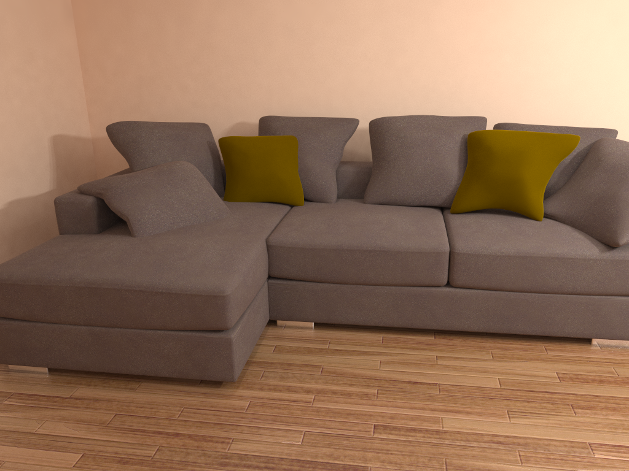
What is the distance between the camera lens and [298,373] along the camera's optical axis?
2714mm

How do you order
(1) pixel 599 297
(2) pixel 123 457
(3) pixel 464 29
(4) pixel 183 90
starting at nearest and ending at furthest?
1. (2) pixel 123 457
2. (1) pixel 599 297
3. (3) pixel 464 29
4. (4) pixel 183 90

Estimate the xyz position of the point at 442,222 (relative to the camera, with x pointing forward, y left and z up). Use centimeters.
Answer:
(322, -76, 7)

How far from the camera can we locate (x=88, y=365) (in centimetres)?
266

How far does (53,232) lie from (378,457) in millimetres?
3091

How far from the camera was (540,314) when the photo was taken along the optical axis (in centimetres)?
288

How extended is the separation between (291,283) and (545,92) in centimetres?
233

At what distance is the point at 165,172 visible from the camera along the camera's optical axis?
3.25 meters

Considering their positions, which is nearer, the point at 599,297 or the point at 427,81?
the point at 599,297

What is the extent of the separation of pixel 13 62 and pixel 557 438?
12.7 feet

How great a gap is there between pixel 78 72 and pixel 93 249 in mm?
2198

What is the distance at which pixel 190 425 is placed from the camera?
235 centimetres

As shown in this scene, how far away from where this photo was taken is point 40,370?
2.77 meters

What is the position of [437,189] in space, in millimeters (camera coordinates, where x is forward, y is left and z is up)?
(3459, -782, 295)

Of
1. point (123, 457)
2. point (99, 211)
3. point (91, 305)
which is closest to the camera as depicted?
point (123, 457)

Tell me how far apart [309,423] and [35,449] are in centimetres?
112

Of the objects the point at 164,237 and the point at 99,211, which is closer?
the point at 164,237

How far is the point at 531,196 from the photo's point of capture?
3108 millimetres

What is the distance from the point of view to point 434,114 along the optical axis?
13.3 ft

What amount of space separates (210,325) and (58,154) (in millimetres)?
2434

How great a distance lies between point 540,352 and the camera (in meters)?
2.86

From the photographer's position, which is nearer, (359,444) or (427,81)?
(359,444)

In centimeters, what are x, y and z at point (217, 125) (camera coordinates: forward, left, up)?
(434, 78, 88)
